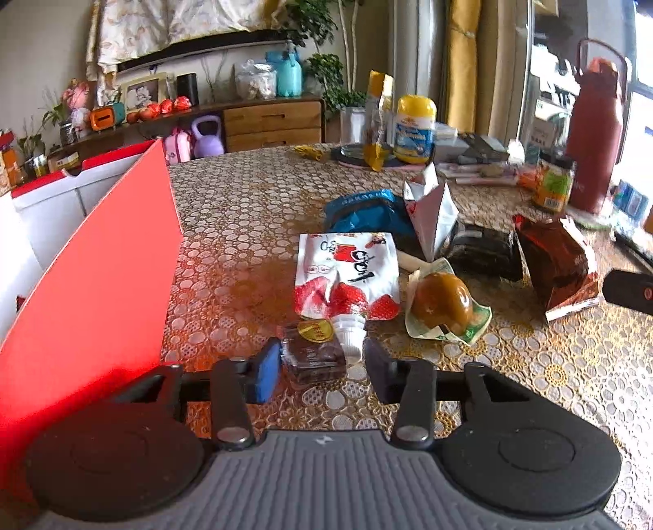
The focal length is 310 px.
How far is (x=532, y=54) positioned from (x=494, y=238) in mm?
1453

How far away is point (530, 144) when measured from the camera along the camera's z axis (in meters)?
0.424

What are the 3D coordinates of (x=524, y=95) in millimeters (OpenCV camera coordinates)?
(943, -829, 1027)

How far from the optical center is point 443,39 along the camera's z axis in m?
1.103

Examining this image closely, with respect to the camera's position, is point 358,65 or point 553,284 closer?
point 553,284

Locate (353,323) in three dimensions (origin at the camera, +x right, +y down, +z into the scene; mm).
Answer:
(15, 25, 149)

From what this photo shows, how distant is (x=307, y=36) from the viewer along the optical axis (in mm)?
1231

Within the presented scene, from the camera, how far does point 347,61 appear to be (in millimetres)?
1346

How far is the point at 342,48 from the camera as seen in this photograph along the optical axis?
1.303 m

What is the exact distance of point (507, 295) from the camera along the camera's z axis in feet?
0.689

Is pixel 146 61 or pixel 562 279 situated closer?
pixel 562 279

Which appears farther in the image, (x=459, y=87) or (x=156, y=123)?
(x=156, y=123)

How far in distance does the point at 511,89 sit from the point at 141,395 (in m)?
1.649

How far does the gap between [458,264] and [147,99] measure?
1896mm

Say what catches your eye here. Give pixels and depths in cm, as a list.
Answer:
- strawberry pouch (346, 270): 19.5 cm
- tabletop (253, 228): 29.3 cm
- small dark brown snack packet (313, 357): 13.7 cm

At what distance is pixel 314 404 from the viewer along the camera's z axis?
149 mm

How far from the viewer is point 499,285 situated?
0.721 ft

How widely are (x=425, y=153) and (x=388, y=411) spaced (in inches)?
15.78
